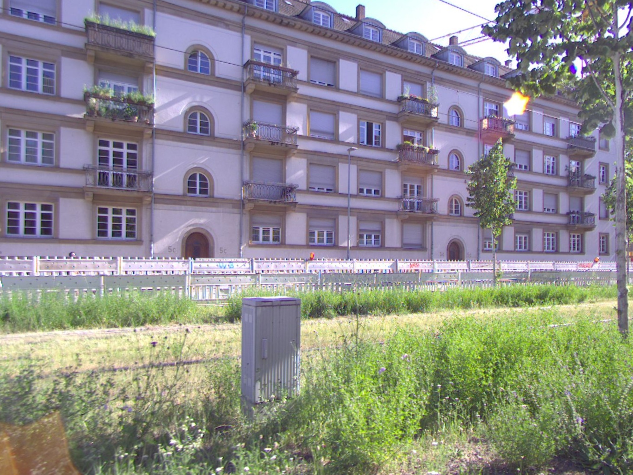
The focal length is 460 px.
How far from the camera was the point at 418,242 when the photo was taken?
32197 mm

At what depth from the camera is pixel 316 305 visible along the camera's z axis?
41.9 feet

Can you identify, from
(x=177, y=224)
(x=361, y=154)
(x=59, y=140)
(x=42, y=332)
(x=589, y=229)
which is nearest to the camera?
(x=42, y=332)

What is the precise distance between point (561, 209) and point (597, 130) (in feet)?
127

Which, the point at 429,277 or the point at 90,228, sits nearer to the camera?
the point at 429,277

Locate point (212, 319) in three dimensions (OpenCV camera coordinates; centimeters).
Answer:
(-247, 187, 1091)

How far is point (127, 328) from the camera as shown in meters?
9.55

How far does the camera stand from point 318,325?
9.06m

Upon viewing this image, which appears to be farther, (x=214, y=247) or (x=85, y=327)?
(x=214, y=247)

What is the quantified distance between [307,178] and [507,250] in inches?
728

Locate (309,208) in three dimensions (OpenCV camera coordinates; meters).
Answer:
(-0.44, -1.68, 27.80)

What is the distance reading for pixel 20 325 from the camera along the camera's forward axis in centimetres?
974

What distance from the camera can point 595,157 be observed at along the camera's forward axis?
42568 mm

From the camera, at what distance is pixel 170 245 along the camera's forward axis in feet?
78.2

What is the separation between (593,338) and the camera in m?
4.70

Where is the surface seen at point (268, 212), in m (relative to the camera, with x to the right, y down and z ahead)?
(-2.77, -1.39, 26.79)

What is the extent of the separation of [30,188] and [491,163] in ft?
65.5

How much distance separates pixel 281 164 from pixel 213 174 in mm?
4147

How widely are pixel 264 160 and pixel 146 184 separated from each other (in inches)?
267

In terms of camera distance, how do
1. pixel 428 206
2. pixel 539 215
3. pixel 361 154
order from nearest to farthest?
1. pixel 361 154
2. pixel 428 206
3. pixel 539 215

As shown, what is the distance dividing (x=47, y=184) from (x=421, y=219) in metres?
22.5

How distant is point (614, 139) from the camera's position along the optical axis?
5046mm

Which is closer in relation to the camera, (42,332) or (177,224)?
(42,332)
